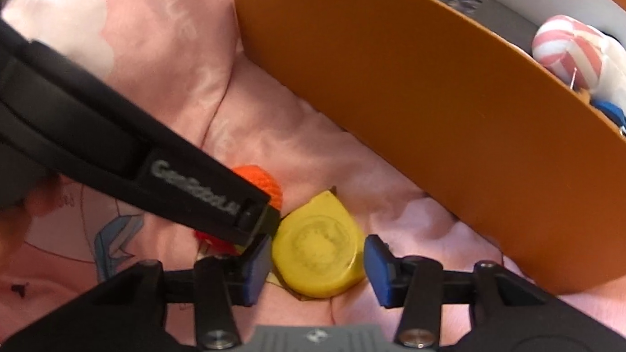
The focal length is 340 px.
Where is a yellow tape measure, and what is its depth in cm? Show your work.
Location: (319, 255)
Edges: (290, 212), (345, 292)
Apparent size = sqrt((345 - 290)**2 + (292 - 212)**2) = 97 px
True size ~ 5.1 cm
Distance from the camera = focal length * true size / apparent size = 340 * 5.1 / 97 = 17.9 cm
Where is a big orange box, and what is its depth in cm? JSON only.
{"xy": [413, 92], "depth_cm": 14.8}
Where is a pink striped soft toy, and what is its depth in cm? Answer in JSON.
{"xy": [569, 49], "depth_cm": 17.5}
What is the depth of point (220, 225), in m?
0.092
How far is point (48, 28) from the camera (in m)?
0.137
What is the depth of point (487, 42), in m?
0.102
